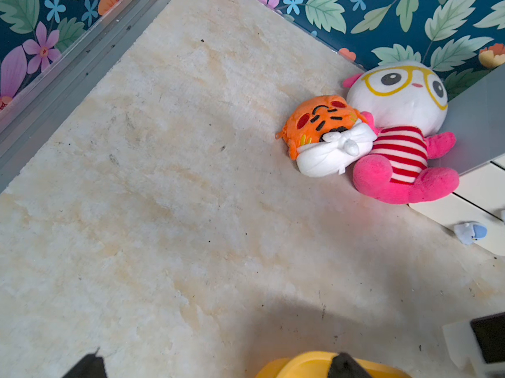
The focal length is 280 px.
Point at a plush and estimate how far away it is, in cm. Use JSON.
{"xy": [400, 91], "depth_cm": 35.0}
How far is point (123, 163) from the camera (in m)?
0.310
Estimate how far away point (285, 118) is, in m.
0.392
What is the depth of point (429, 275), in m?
0.364
